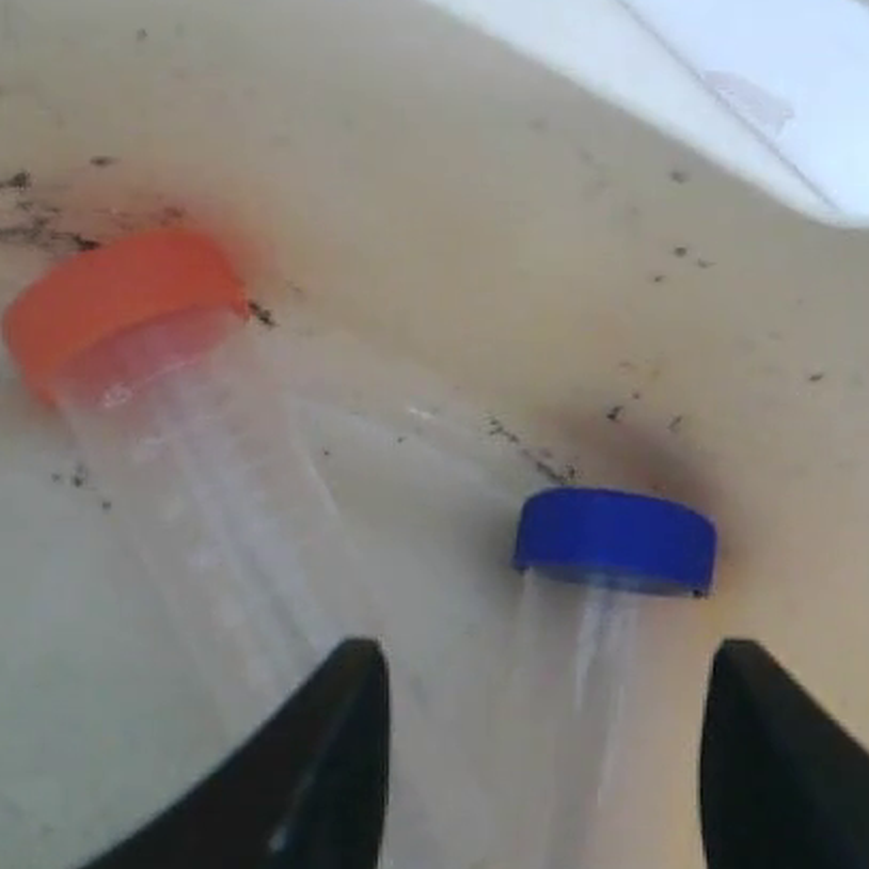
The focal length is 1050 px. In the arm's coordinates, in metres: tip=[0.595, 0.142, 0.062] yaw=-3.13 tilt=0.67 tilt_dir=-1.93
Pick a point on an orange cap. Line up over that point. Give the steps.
Orange cap: pixel (58, 332)
Where the gripper would land: (453, 711)
Offset right in the picture ≈ -0.064 m
Offset up in the picture ≈ 0.055 m
Picture right, in the arm's axes = (cos(yaw), sin(yaw)) = (cos(-3.13), sin(-3.13)) = (-1.000, -0.012)
Picture up, in the arm's axes = (-sin(yaw), cos(yaw)) = (0.012, -1.000)
Move = offset right · picture right + offset up · picture up = -0.064 · (-1.000, -0.012) + 0.055 · (0.012, -1.000) = (0.065, -0.054) m
Goal = tip + move = (0.595, 0.142) + (0.065, -0.054) = (0.660, 0.088) m
Length of the move = √(0.065² + (-0.054)²) = 0.085 m
Lined up before the move (within 0.02 m)? 0.085 ≥ 0.02, so no
